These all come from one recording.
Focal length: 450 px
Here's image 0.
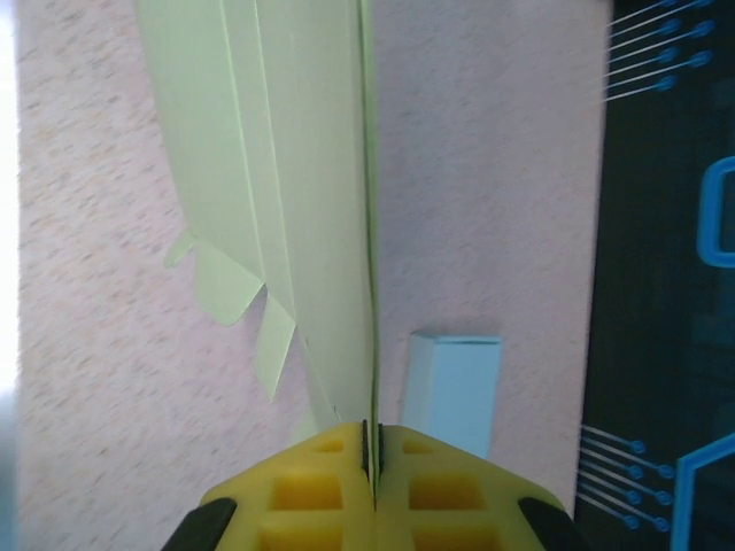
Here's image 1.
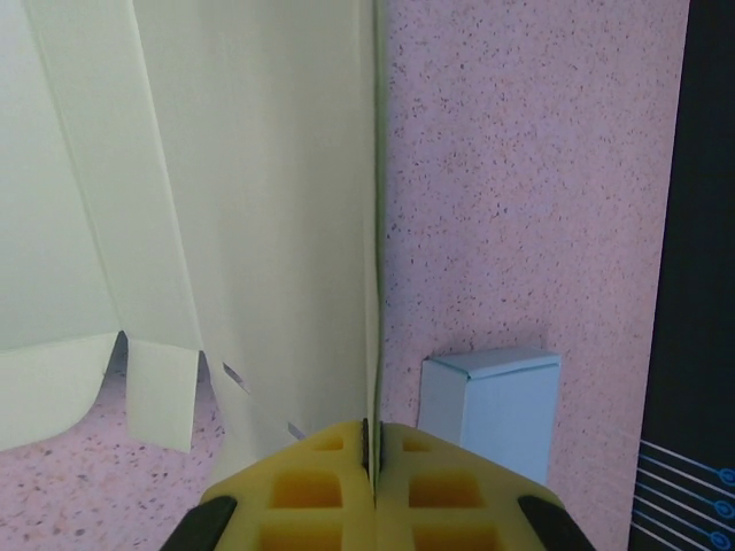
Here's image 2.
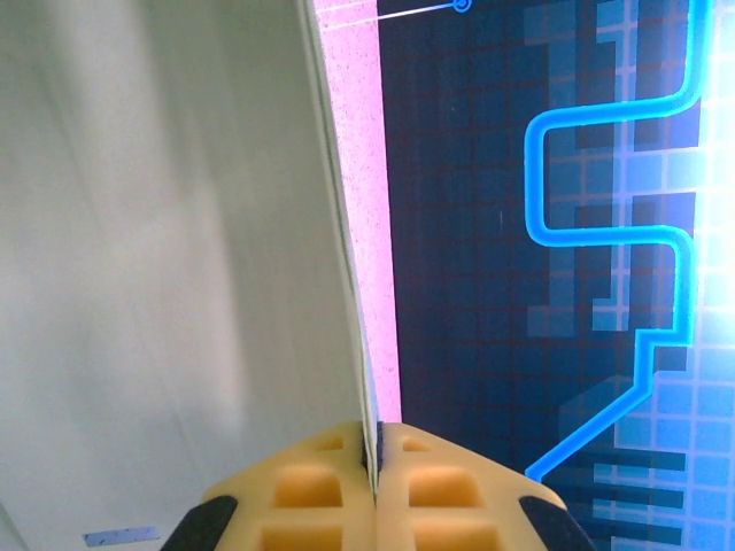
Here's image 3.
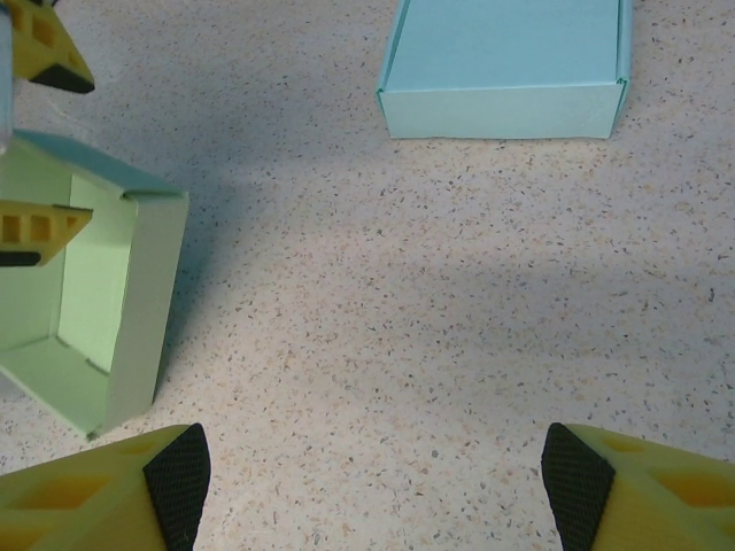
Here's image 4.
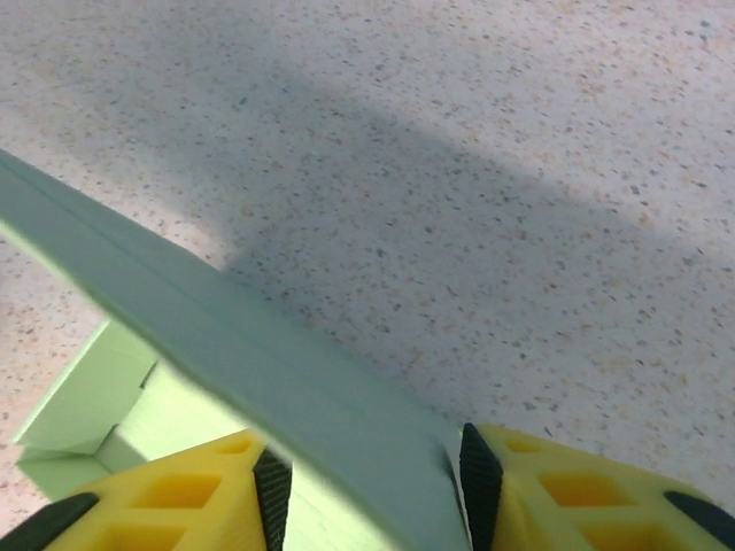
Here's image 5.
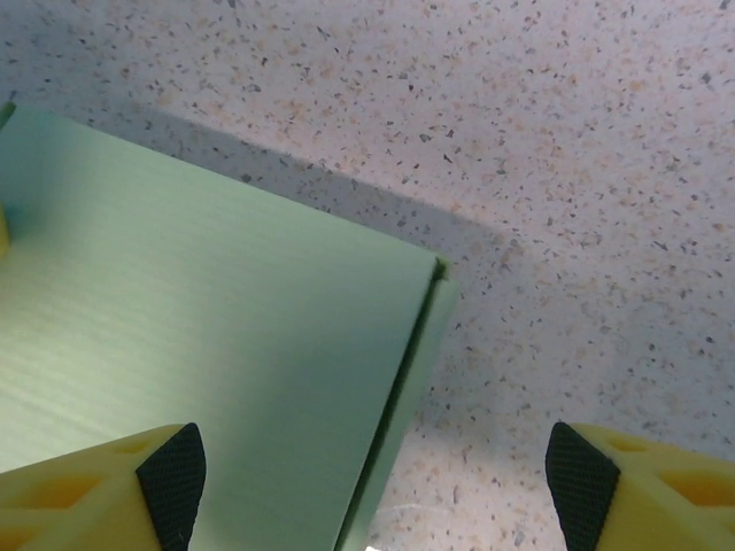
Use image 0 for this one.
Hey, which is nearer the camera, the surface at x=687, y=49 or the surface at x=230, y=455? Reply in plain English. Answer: The surface at x=230, y=455 is in front.
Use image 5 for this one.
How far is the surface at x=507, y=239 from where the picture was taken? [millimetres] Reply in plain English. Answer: 169 mm, roughly.
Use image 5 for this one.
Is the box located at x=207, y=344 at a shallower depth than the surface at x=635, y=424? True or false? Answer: true
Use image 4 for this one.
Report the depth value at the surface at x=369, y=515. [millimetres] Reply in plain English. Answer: Somewhere near 67 mm.
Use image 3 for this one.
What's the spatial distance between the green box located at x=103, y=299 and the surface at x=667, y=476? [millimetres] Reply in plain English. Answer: ~320 mm
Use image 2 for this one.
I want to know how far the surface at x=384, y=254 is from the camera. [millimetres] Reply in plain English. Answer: Roughly 470 mm.
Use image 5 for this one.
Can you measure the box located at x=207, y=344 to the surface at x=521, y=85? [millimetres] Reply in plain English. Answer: I get 149 mm.
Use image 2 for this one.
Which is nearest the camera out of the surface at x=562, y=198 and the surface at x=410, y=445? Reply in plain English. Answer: It looks like the surface at x=410, y=445 is nearer.
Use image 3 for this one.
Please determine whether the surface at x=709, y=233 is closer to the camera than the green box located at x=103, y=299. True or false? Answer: true
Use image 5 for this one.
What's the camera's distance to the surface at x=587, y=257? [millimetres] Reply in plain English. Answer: Somewhere near 167 mm.
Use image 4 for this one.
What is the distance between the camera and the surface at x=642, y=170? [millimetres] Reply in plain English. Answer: I'd say 212 mm.
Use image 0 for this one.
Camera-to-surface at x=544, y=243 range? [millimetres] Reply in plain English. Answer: The surface at x=544, y=243 sits about 627 mm away.
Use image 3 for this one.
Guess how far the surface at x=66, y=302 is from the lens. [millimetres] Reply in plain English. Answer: Looks like 314 mm.
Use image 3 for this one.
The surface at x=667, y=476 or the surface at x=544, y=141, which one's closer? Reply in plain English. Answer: Should be the surface at x=667, y=476.
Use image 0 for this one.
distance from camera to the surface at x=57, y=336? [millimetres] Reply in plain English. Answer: Its depth is about 354 mm.
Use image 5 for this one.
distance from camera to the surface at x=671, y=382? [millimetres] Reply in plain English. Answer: The surface at x=671, y=382 sits about 161 mm away.
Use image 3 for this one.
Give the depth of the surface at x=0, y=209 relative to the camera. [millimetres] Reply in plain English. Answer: Depth: 168 mm.
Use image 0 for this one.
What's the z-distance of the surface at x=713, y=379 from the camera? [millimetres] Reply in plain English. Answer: About 551 mm from the camera.
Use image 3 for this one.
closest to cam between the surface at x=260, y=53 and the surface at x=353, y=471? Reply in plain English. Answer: The surface at x=353, y=471 is closer.
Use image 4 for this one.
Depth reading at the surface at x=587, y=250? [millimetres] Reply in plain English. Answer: Roughly 205 mm.
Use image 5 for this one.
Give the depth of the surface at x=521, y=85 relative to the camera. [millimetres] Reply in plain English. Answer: 174 mm from the camera.
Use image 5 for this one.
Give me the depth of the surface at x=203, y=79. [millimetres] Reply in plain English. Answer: Around 179 mm.
